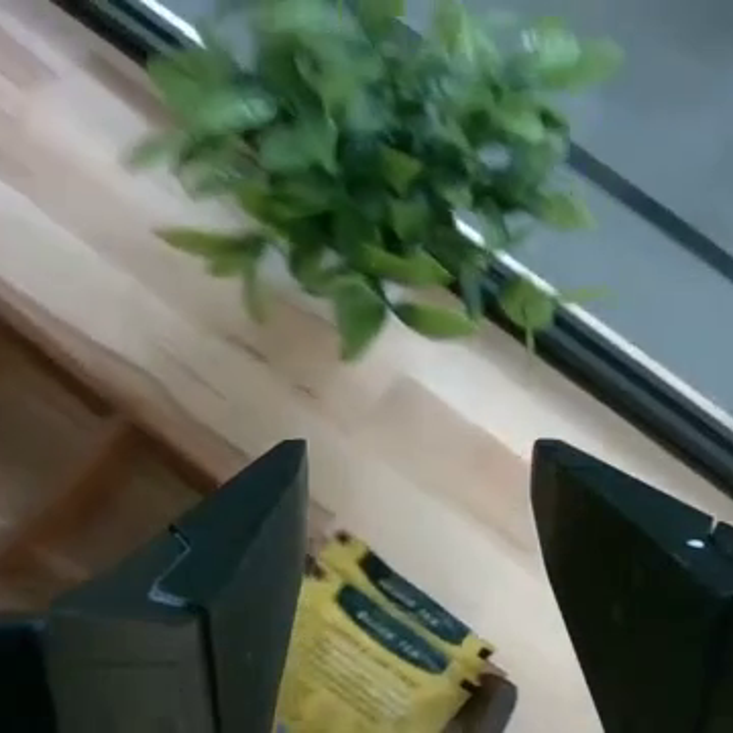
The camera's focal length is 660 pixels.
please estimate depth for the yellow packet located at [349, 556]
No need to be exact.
The camera is 21 centimetres from the yellow packet located at [349, 556].

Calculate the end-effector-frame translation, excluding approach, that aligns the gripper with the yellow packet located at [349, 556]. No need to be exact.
Move 2 centimetres to the left and 8 centimetres down to align with the yellow packet located at [349, 556].

